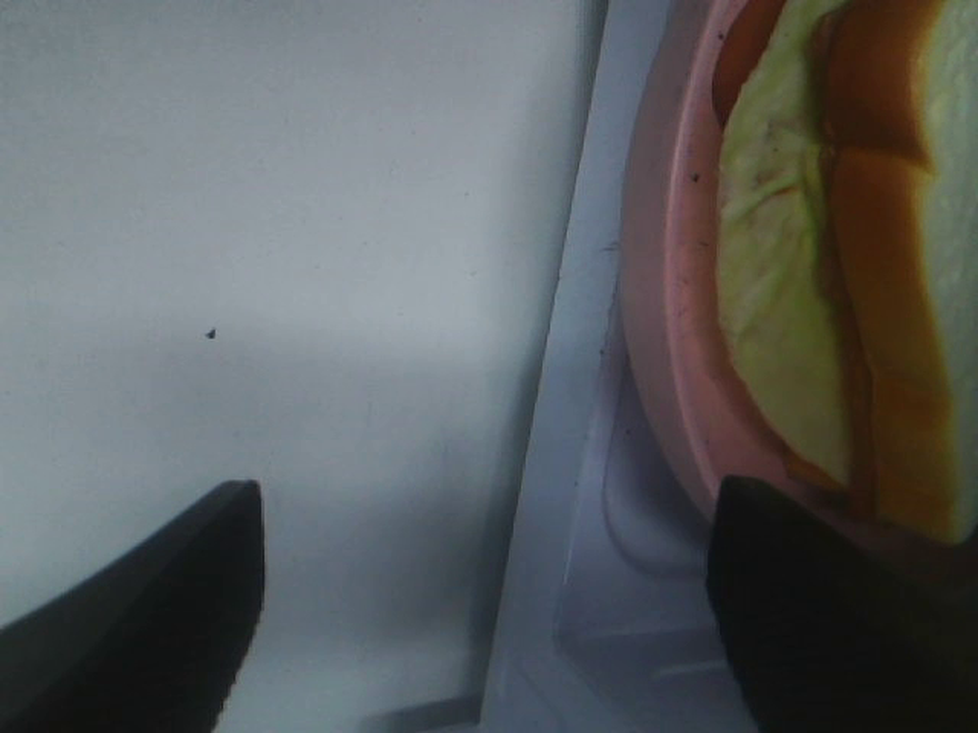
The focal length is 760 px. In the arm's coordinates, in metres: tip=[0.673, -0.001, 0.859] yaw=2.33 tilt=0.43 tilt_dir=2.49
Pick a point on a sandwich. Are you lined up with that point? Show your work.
Sandwich: at (847, 98)
Where the gripper would land: (320, 343)
Offset right in the picture ≈ 0.108 m
Offset up in the picture ≈ 0.067 m
Picture right, in the arm's axes = (cos(yaw), sin(yaw)) = (cos(2.33), sin(2.33)) = (-0.688, 0.725)
Picture up, in the arm's axes = (-sin(yaw), cos(yaw)) = (-0.725, -0.688)
Move = offset right × picture right + offset up × picture up = 0.108 × (-0.688, 0.725) + 0.067 × (-0.725, -0.688) = (-0.123, 0.032) m
New position = tip + move = (0.673, -0.001) + (-0.123, 0.032) = (0.550, 0.031) m
Distance to move = √((-0.123)² + 0.032²) = 0.127 m
Lined up (within 0.02 m)? 0.127 ≥ 0.02, so no
